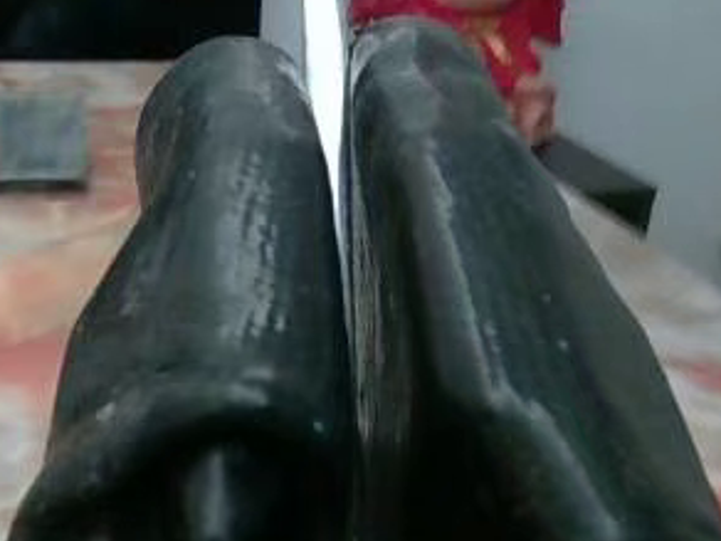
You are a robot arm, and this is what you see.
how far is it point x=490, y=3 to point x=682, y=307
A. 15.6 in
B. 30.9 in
B
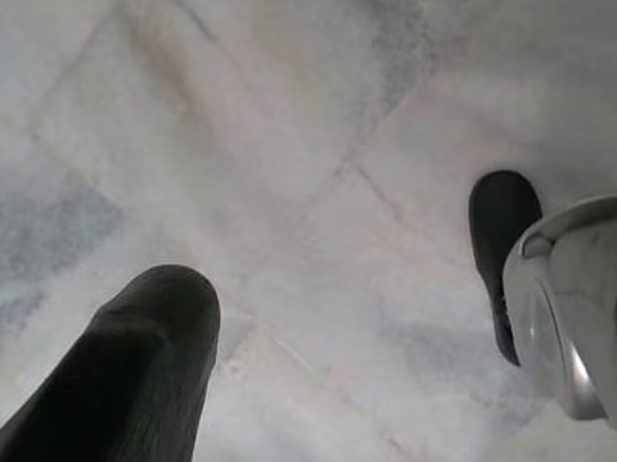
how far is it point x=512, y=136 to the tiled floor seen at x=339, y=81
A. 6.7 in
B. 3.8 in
A
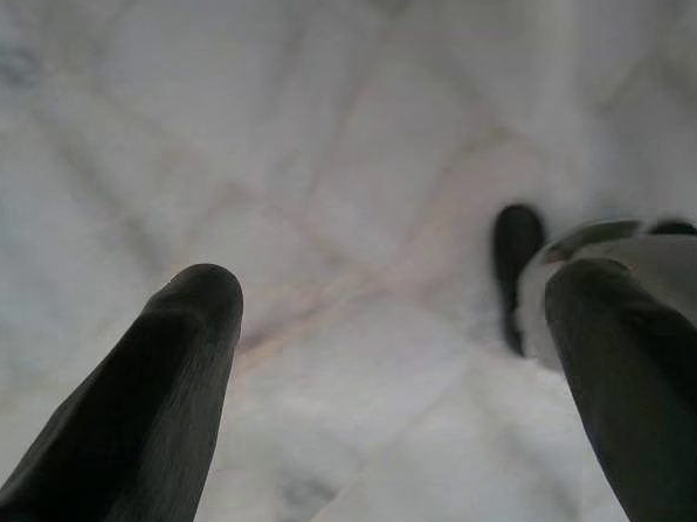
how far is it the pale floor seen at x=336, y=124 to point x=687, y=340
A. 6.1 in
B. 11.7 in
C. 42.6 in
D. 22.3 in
D
